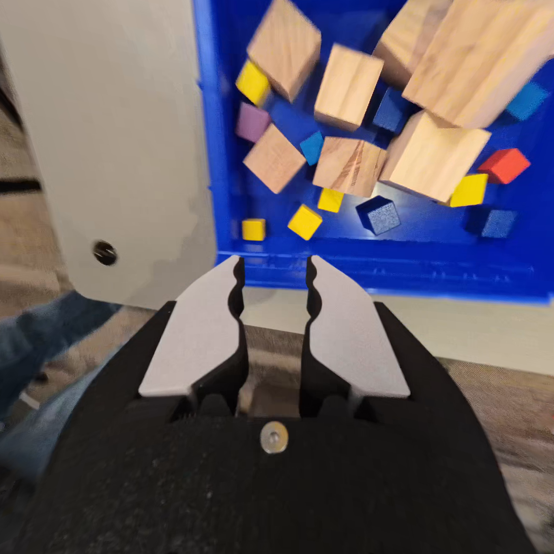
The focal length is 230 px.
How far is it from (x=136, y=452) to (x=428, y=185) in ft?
0.748

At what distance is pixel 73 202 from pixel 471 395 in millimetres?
1656

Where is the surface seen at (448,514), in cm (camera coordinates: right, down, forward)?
(3.0, 4.1, 4.0)

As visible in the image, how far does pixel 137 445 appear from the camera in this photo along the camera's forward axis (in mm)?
48

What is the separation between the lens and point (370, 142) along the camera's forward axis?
0.719 feet

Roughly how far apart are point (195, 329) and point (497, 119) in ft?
0.953

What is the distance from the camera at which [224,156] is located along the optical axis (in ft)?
0.646

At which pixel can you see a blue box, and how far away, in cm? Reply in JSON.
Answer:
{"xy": [389, 278], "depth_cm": 18.6}

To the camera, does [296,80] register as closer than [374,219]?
Yes

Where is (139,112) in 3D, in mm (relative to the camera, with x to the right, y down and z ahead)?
(-138, -165, 234)

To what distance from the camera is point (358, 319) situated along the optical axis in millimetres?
84

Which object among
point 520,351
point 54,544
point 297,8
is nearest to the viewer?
point 54,544

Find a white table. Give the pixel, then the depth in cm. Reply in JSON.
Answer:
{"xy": [120, 120], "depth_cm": 23.9}

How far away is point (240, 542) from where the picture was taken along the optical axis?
0.121ft

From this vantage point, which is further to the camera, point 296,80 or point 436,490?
point 296,80

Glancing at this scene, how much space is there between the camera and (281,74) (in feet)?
0.575

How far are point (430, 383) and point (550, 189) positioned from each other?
0.795ft

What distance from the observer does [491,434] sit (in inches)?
49.14

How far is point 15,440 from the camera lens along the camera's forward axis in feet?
1.345
